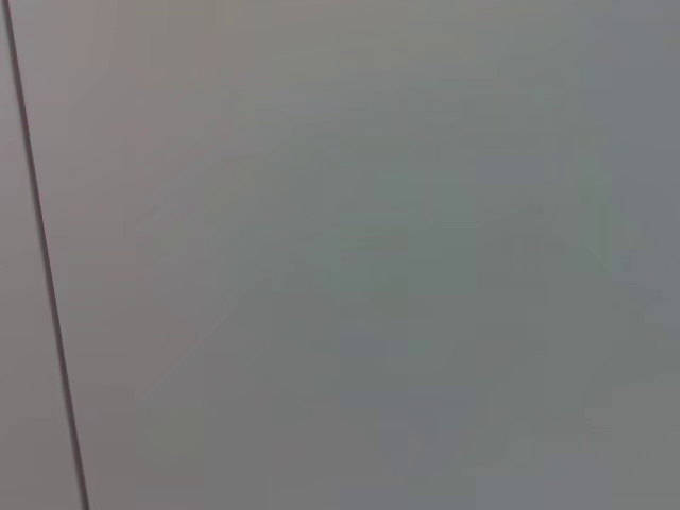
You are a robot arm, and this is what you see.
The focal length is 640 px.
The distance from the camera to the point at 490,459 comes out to 33.7 cm.
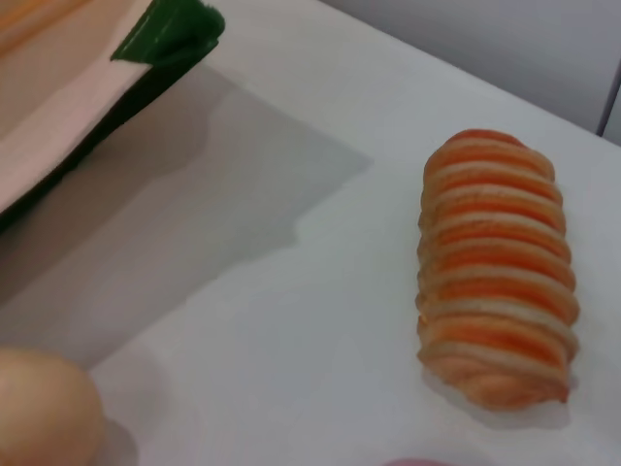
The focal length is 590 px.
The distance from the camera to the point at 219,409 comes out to 26.7 cm.
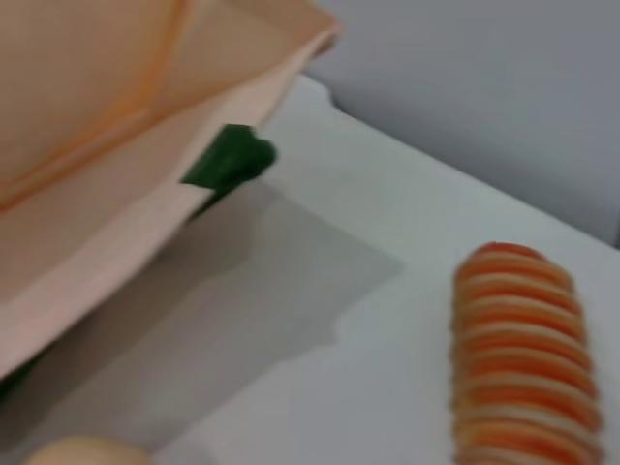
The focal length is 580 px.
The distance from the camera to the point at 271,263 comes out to 39.5 cm.
